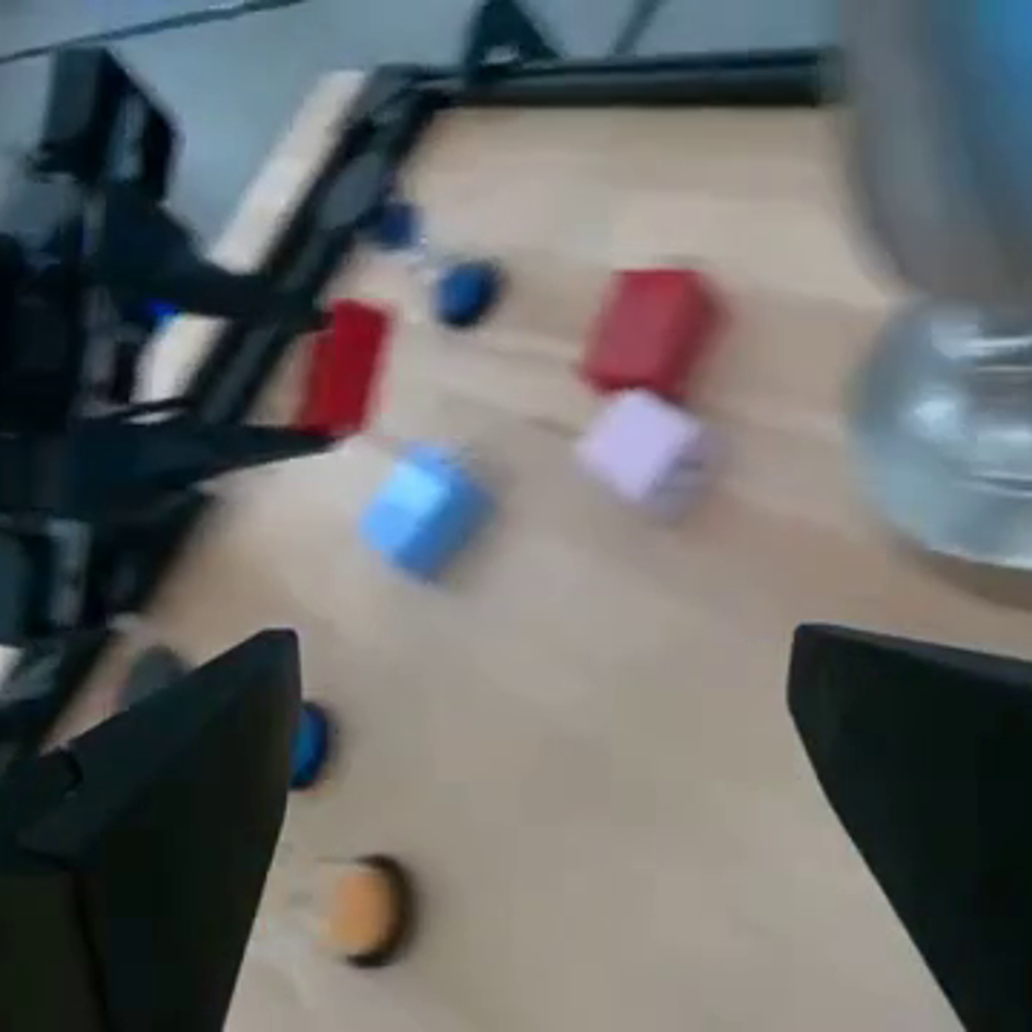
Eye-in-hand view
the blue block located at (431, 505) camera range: 44.8 cm.
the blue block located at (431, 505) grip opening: 5.7 cm.
